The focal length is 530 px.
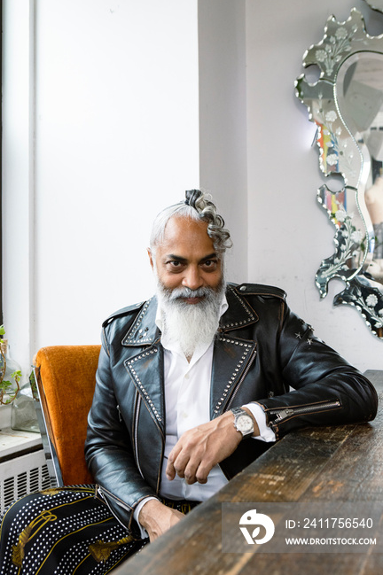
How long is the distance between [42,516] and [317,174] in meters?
1.96

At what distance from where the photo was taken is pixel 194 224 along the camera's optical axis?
1692 millimetres

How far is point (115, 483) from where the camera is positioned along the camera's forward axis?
1463 mm

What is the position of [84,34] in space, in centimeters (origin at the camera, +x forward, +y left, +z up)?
(245, 49, 117)

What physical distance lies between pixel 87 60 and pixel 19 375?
145cm

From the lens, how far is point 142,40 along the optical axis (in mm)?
2308

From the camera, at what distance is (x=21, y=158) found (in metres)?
2.56

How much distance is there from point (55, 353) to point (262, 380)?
26.6 inches

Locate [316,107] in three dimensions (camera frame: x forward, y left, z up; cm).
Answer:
(254, -60, 86)

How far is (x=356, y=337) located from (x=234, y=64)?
1445mm

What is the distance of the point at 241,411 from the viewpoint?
1345 mm

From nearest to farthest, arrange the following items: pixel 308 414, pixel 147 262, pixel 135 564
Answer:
1. pixel 135 564
2. pixel 308 414
3. pixel 147 262

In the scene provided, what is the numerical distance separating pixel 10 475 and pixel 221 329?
965 mm

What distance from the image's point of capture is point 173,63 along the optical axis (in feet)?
7.35

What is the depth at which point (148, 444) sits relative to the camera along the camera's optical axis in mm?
1605

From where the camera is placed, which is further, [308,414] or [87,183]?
[87,183]

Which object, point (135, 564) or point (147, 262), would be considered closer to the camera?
point (135, 564)

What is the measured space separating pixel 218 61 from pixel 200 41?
206 millimetres

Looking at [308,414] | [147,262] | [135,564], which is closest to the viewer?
[135,564]

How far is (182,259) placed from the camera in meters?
1.68

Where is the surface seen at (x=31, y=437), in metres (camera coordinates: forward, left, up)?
(2.14, 0.65, -0.61)

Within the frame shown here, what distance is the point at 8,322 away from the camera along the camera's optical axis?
8.39ft

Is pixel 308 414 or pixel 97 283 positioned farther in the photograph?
pixel 97 283
